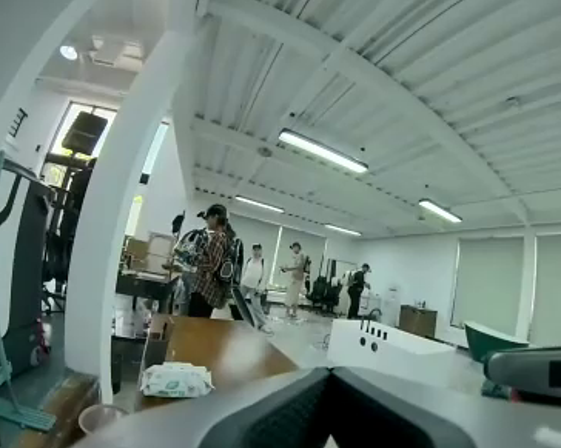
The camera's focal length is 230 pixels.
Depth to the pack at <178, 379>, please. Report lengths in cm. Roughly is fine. 53
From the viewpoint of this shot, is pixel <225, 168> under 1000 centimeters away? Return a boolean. true
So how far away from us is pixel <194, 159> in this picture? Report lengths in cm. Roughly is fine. 441
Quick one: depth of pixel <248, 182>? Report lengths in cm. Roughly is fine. 498
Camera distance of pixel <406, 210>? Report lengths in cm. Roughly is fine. 405
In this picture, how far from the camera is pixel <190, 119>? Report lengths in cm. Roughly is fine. 287
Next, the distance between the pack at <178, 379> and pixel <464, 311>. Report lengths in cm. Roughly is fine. 531
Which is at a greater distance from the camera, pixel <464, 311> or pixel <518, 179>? pixel <464, 311>
